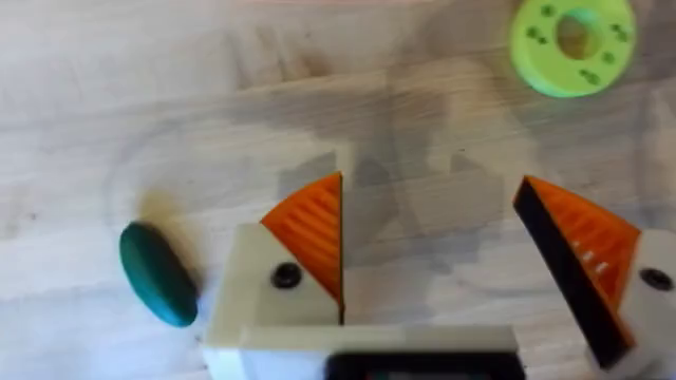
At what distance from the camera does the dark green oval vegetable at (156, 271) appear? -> around 29.1 cm
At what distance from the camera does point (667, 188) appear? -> around 33.1 cm
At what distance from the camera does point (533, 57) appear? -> around 31.0 cm
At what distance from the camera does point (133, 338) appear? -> around 31.1 cm
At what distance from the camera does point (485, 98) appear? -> around 31.9 cm
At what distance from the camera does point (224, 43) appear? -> around 30.6 cm
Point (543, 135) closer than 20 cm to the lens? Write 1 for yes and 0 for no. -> 0
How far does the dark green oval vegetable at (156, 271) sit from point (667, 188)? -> around 42.7 cm
